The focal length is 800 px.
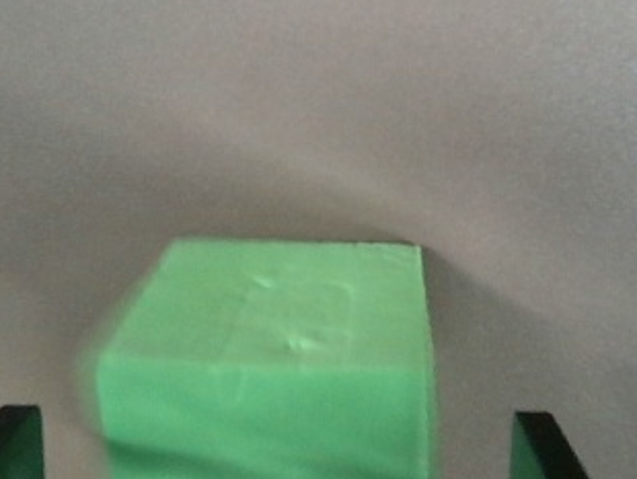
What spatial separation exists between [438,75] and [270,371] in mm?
80

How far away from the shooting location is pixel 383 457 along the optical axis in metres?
0.14

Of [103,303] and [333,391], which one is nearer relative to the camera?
[333,391]

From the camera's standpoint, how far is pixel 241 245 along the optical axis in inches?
7.55

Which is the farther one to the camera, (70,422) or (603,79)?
(70,422)

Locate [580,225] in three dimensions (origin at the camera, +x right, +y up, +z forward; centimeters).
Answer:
(6.2, 0.4, 18.8)

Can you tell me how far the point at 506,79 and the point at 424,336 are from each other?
67mm

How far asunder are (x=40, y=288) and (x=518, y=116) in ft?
0.41

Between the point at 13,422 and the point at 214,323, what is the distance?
3.9 cm

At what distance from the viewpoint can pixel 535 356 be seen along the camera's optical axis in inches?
7.87

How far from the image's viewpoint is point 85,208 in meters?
0.20

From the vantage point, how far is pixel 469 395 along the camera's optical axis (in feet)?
0.67

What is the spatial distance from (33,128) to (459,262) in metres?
0.11

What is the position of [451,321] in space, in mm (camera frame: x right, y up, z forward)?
(33, -20, 199)

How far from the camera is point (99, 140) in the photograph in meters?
0.19

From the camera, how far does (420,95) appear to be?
0.18m

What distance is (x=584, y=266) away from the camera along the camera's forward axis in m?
0.19

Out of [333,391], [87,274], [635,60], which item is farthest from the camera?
[87,274]

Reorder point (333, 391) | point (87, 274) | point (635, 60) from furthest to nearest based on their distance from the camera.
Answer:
point (87, 274) → point (635, 60) → point (333, 391)

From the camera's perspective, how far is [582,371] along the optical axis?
0.657ft

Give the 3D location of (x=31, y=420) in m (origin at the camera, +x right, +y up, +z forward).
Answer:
(-0.052, -0.033, 0.150)

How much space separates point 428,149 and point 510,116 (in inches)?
0.80
